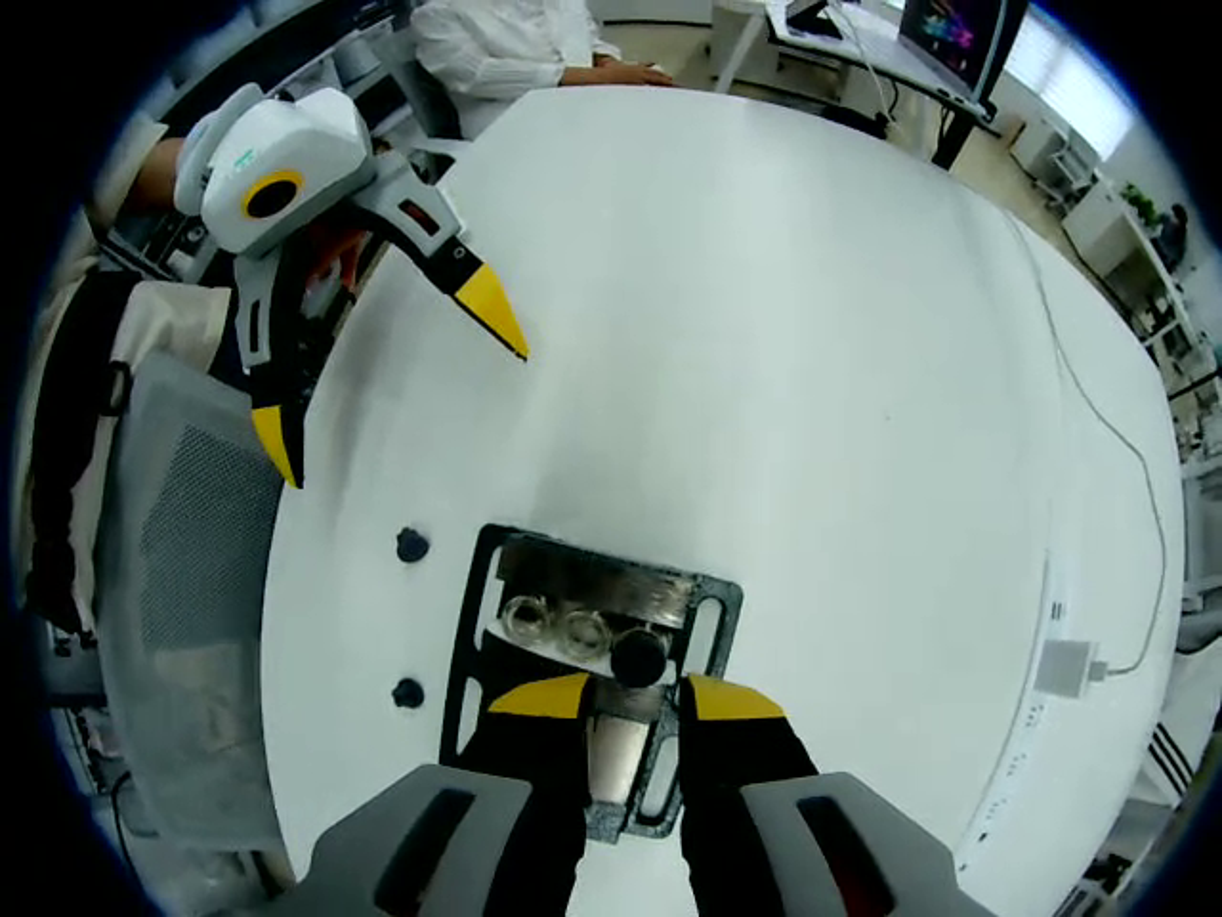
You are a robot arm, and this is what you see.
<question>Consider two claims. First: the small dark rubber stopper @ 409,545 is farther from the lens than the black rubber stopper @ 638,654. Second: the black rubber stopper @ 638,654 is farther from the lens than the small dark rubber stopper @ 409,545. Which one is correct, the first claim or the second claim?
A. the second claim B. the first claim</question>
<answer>B</answer>
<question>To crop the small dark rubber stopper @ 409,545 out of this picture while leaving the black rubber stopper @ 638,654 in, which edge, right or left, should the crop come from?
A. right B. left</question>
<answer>B</answer>
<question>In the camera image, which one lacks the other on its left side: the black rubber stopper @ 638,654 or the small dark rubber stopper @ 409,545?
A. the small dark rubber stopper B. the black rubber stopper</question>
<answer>A</answer>
